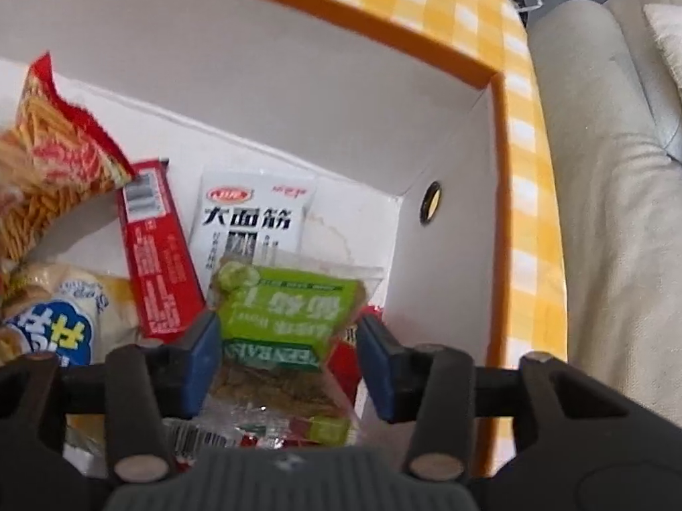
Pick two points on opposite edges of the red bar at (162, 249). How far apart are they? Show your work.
Actual size ≈ 2.7 cm
Edges: (126, 257), (186, 244)
Apparent size = sqrt((186 - 126)^2 + (257 - 244)^2) = 61 px
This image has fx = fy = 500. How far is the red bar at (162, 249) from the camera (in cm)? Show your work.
Depth = focal length * actual size / apparent size = 500 * 2.7 / 61 = 22.1 cm
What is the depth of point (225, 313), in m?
0.180
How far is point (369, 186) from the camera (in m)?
0.296
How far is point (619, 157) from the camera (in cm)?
46.4
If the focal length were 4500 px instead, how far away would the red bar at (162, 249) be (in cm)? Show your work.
Depth = focal length * actual size / apparent size = 4500 * 2.7 / 61 = 199.2 cm
